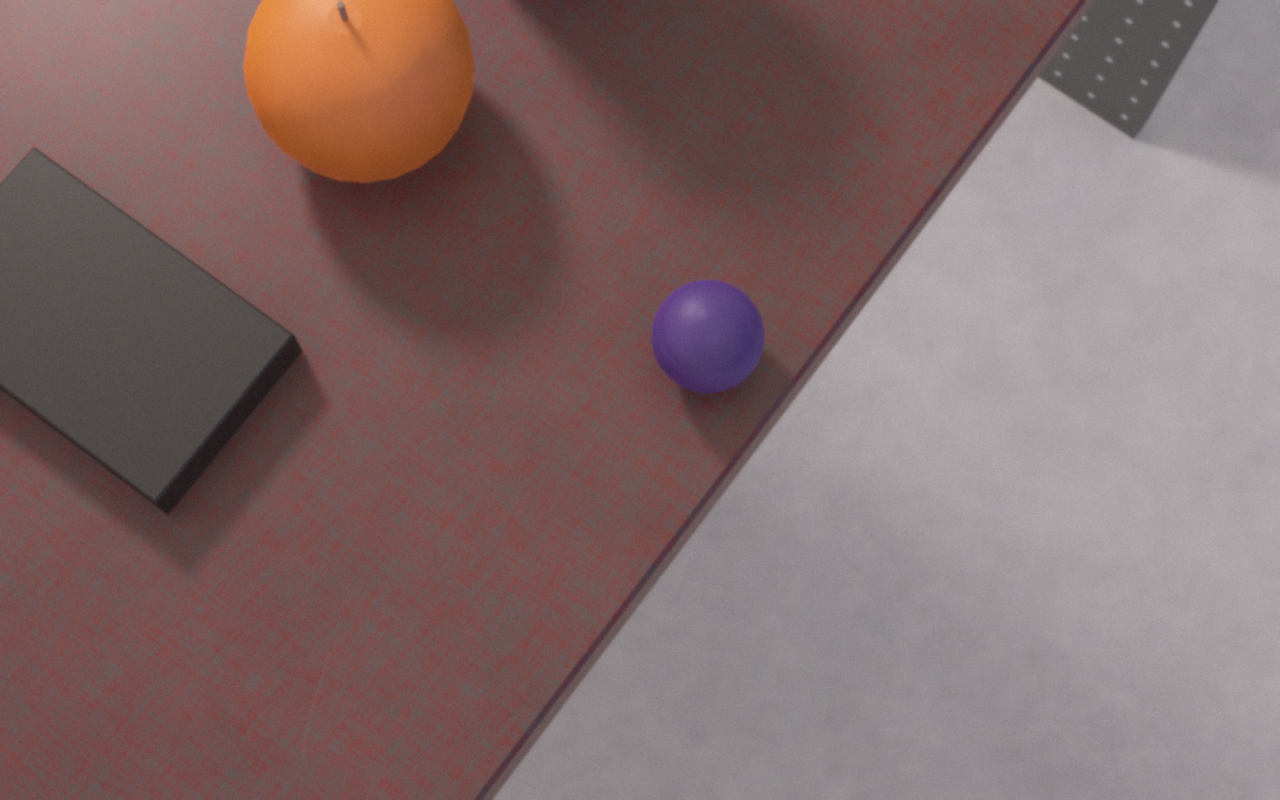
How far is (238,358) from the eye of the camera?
27.05 inches

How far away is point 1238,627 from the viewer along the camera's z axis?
1455mm

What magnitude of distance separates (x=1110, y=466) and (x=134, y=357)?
967mm

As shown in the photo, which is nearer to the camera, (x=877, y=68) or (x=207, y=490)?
(x=207, y=490)

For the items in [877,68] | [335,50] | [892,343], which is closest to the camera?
[335,50]

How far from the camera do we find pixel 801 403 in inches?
59.21

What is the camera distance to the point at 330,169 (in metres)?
0.687

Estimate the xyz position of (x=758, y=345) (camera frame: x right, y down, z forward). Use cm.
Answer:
(4.1, -1.9, 68.0)

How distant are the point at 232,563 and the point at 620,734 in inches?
30.71

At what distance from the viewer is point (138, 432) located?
2.229 ft

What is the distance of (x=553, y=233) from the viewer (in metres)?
0.722

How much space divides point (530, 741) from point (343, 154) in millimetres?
214

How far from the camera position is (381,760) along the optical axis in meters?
0.668

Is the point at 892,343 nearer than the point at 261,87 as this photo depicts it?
No

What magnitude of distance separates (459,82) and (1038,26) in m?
0.225

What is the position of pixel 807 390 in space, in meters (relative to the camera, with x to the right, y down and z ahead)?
(0.129, -0.007, 1.507)

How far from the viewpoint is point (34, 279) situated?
0.695 metres
